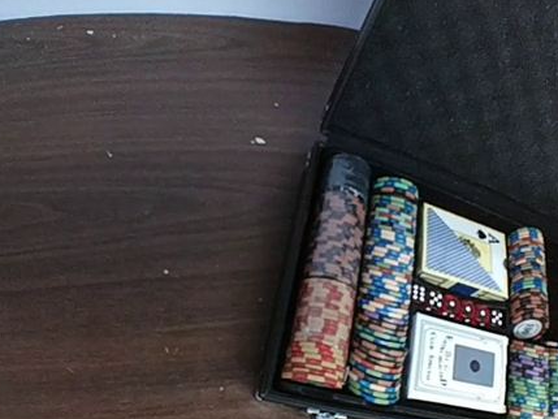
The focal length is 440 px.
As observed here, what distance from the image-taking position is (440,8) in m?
0.285

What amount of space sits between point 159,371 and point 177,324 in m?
0.035

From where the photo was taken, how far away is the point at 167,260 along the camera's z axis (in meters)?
0.307

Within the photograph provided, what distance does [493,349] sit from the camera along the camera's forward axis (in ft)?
1.003

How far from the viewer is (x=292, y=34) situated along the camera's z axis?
462mm

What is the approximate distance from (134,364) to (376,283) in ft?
0.574

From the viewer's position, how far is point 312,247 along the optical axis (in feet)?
0.985

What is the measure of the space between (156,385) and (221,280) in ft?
0.290

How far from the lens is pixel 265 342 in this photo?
0.288 m

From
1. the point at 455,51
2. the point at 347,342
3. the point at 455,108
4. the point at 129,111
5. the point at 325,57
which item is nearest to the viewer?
the point at 347,342

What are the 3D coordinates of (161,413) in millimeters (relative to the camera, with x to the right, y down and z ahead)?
(-78, 130, 256)

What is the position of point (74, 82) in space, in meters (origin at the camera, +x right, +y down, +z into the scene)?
(-0.186, -0.119, 0.363)

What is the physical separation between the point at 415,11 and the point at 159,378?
1.024 ft

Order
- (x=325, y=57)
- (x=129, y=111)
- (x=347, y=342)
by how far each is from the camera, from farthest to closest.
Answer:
(x=325, y=57) > (x=129, y=111) > (x=347, y=342)

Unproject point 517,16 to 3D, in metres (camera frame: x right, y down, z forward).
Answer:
(0.176, -0.151, 0.278)

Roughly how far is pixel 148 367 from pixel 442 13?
323 mm

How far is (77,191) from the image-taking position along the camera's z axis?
1.031ft

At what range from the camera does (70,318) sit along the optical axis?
0.270 m

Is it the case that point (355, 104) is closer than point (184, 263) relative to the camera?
No

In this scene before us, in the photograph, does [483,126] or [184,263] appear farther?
[483,126]

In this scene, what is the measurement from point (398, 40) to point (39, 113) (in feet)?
0.982

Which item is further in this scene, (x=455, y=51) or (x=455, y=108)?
(x=455, y=108)

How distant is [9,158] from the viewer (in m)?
0.313
